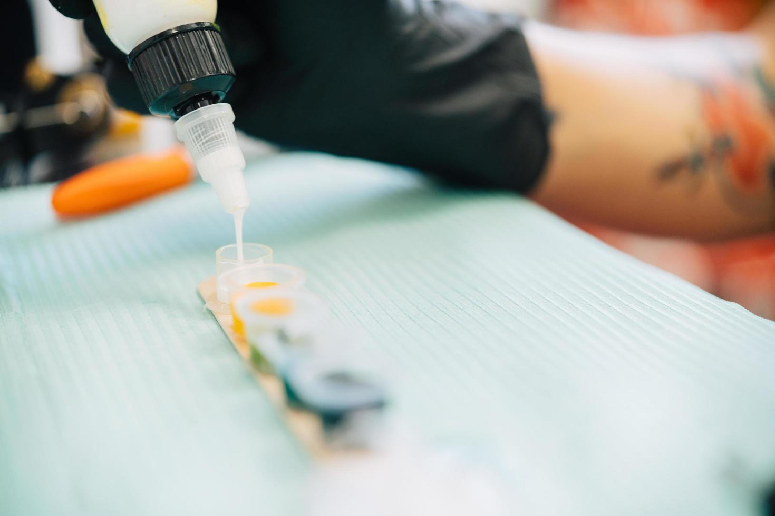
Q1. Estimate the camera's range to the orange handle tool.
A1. 25.9 centimetres.

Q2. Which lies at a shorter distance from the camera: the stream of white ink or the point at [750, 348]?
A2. The point at [750, 348] is the nearer one.

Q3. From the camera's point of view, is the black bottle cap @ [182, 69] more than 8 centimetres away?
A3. yes

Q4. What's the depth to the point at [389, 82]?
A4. Roughly 25.0 centimetres from the viewpoint.

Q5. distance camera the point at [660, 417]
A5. It's about 15.1 centimetres away.

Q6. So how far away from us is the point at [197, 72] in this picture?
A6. That's 18.9 centimetres.

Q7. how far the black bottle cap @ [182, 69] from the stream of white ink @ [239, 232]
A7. It comes to 3.9 centimetres.

